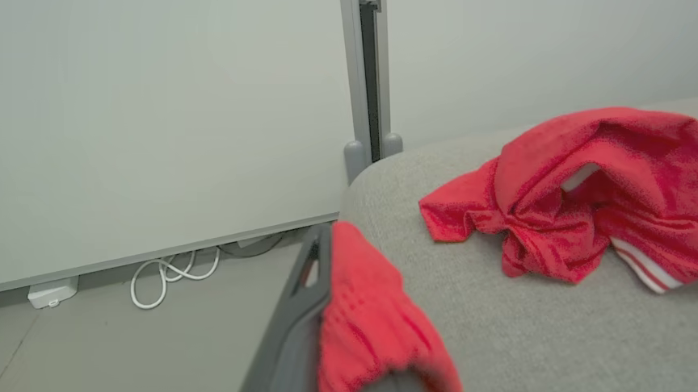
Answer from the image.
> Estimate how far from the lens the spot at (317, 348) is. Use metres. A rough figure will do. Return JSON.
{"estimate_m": 0.06}
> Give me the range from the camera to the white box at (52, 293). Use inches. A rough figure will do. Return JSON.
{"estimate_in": 32}
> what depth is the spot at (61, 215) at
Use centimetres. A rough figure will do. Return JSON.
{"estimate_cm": 73}
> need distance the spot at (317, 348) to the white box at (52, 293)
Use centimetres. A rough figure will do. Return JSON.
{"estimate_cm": 101}
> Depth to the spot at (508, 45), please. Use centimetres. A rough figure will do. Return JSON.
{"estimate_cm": 74}
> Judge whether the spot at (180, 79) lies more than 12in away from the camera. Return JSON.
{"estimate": true}
